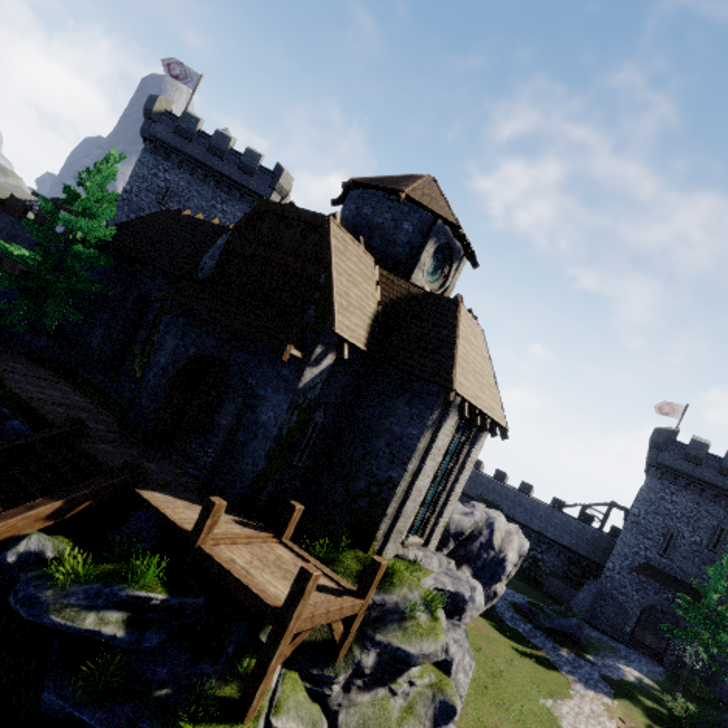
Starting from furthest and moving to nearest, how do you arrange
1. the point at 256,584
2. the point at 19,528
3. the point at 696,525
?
the point at 696,525 → the point at 19,528 → the point at 256,584

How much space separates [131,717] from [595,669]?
1077 inches

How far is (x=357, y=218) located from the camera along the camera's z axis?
19387 millimetres

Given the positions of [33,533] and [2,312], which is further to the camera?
[2,312]

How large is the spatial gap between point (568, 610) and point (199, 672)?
93.6 feet

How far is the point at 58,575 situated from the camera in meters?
9.41

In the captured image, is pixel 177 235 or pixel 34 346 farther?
pixel 177 235

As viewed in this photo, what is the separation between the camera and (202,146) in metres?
41.6

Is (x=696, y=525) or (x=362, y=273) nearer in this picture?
(x=362, y=273)

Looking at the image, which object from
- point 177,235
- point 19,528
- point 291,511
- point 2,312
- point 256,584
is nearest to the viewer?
point 256,584

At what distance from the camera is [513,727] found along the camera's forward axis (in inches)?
644

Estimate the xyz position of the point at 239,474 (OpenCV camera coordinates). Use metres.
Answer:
(-3.56, 3.23, 14.42)

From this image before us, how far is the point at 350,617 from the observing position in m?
11.9

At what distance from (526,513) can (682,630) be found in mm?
17652

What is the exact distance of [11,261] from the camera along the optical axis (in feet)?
136

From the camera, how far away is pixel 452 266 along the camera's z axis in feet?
68.8

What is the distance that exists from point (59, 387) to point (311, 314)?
434 inches

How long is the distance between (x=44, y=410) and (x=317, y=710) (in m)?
11.8

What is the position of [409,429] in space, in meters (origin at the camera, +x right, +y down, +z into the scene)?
(1.46, 2.10, 15.56)

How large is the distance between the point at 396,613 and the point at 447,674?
3178mm

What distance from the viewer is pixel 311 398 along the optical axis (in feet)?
49.0

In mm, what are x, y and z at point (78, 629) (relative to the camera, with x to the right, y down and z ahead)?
(-5261, 4932, 9139)

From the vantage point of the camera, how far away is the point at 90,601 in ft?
31.2
